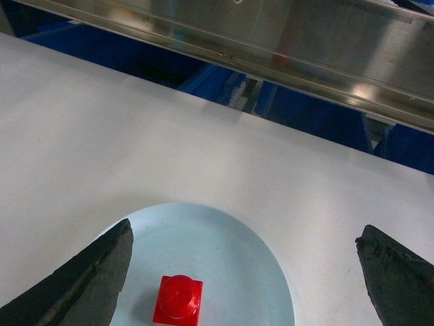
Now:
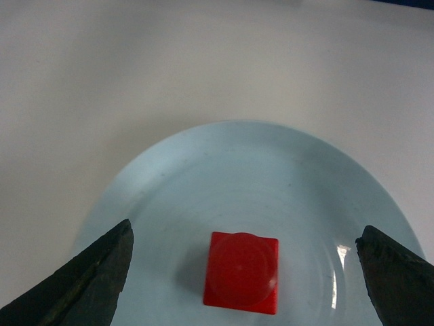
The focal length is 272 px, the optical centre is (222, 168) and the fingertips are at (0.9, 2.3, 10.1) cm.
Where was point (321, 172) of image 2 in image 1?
[238, 241]
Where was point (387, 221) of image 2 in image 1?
[275, 276]
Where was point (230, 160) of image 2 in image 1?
[179, 229]
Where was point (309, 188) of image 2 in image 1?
[229, 251]
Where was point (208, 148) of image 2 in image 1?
[164, 219]
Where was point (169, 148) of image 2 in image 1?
[137, 217]
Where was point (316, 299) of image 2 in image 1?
out of view
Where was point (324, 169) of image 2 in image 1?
[240, 239]
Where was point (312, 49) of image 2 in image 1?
[241, 154]
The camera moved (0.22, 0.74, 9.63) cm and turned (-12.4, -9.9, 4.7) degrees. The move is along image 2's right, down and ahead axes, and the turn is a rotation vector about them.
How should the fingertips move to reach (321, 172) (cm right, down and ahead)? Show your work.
Same point in image 1: (238, 241)
Lens distortion: small
With the camera's turn undone = (238, 241) rotated by (12.4, 9.9, -4.7) degrees = (288, 178)
Disparity in x = 288 - 321 = -33 px
Pixels from centre = 288 - 222 = 66 px
Depth = (focal length · move right - pixels from centre · move ahead) / disparity = (272 · 0.22 - 66 · 9.63) / (-33) = (59.84 - 635.58) / (-33) = -575.74 / (-33) = 17.4 cm
Right of the camera = (x - centre x) · depth / focal length = (321 - 222) · 17.4 / 272 = 6.3 cm
Down from the camera = (y - centre y) · depth / focal length = (172 - 168) · 17.4 / 272 = 0.3 cm
From the fingertips = (right, down, depth) - fingertips = (6.3, 0.3, 17.4) - (0.9, 2.3, 10.1) = (5.4, -2.0, 7.3) cm
Between the fingers? no
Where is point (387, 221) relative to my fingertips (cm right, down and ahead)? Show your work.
Same point in image 1: (275, 276)
Lens distortion: small
With the camera's turn undone = (275, 276) rotated by (12.4, 9.9, -4.7) degrees = (328, 209)
Disparity in x = 328 - 387 = -59 px
Pixels from centre = 328 - 222 = 106 px
Depth = (focal length · move right - pixels from centre · move ahead) / disparity = (272 · 0.22 - 106 · 9.63) / (-59) = (59.84 - 1020.78) / (-59) = -960.94 / (-59) = 16.3 cm
Right of the camera = (x - centre x) · depth / focal length = (387 - 222) · 16.3 / 272 = 9.9 cm
Down from the camera = (y - centre y) · depth / focal length = (221 - 168) · 16.3 / 272 = 3.2 cm
From the fingertips = (right, down, depth) - fingertips = (9.9, 3.2, 16.3) - (0.9, 2.3, 10.1) = (9.0, 0.9, 6.2) cm
Between the fingers? no
